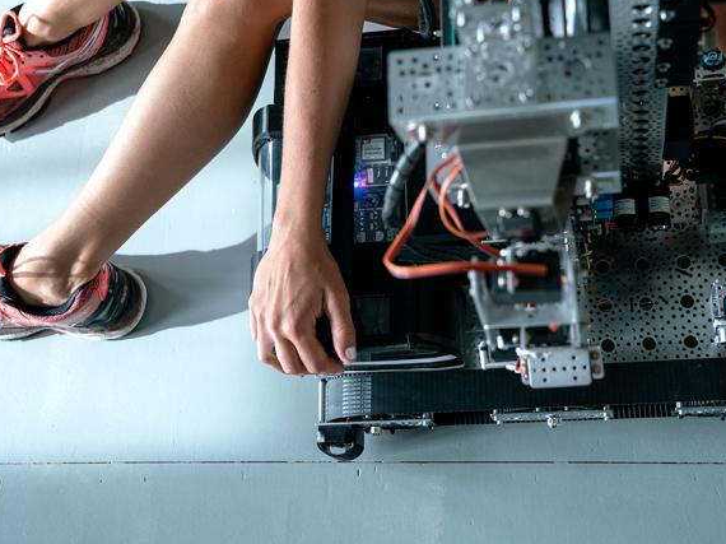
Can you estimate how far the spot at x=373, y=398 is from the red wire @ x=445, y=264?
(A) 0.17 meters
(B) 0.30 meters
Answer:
B
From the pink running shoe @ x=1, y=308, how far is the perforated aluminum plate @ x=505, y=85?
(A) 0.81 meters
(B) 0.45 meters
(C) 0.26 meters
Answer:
A
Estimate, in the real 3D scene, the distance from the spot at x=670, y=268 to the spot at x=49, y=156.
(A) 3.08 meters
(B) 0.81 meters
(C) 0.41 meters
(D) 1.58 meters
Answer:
B
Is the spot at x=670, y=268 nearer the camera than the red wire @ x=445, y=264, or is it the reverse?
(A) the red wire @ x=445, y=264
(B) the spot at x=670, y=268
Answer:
A
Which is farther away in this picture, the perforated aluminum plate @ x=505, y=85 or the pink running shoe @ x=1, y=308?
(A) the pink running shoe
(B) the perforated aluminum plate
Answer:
A
